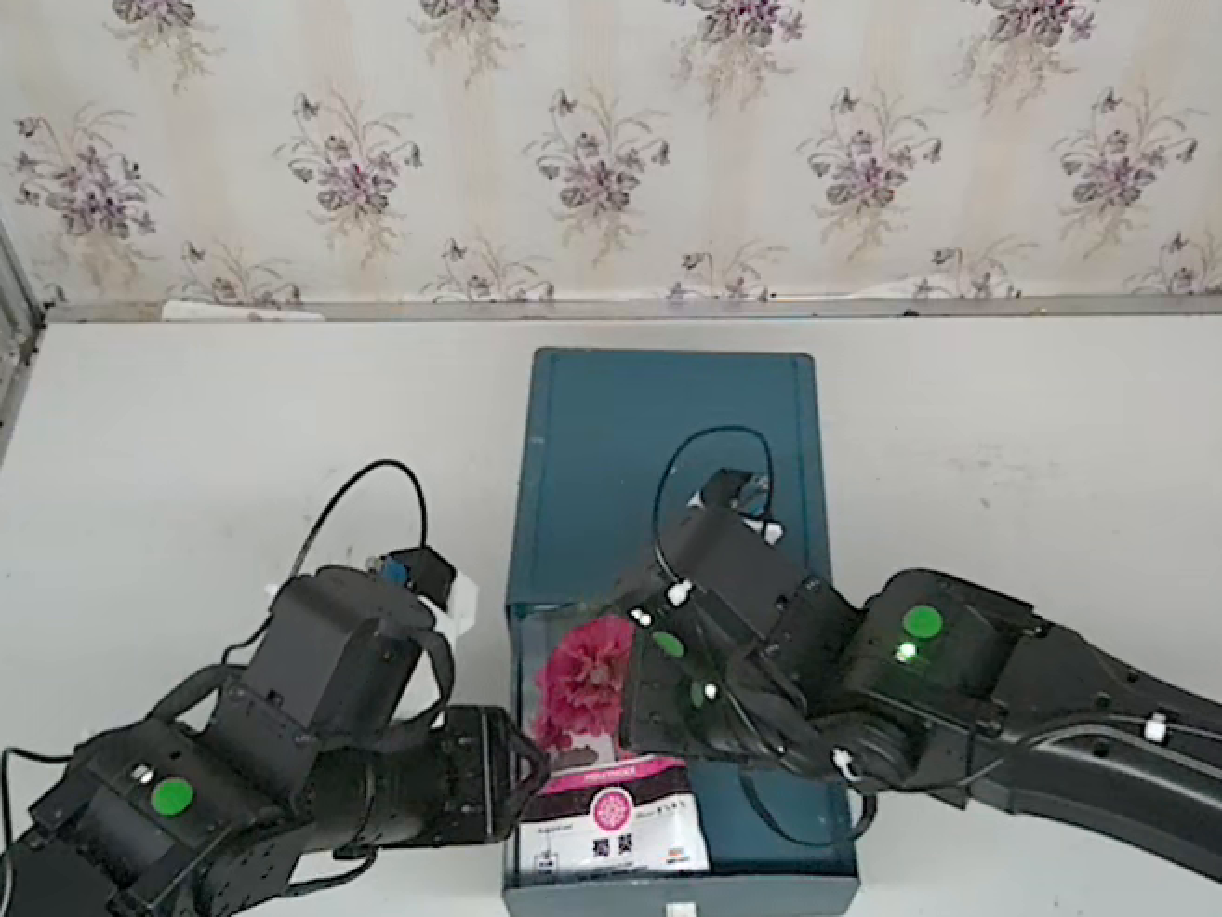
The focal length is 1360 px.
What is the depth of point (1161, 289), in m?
1.28
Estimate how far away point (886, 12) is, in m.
1.06
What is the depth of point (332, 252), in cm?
120.9
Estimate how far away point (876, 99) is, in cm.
112.3
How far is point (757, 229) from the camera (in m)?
1.21
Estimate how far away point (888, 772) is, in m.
0.51
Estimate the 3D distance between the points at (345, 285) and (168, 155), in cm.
19.2
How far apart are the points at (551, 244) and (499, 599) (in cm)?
50.9
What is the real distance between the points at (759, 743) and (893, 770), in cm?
8.5
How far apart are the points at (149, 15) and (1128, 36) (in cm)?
76.6
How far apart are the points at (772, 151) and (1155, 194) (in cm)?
34.2
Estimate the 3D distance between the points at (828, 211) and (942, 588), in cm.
71.5
